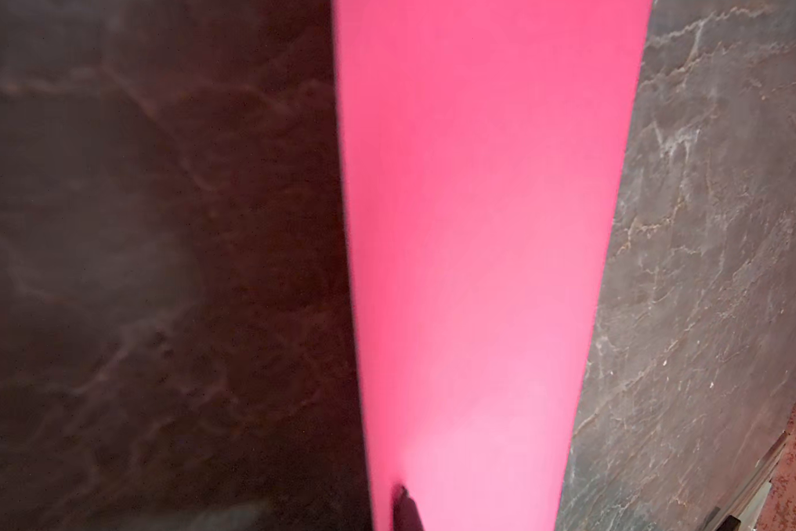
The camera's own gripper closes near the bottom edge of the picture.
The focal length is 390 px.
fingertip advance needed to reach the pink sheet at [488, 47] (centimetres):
2.4
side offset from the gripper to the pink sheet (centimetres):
right by 1.8
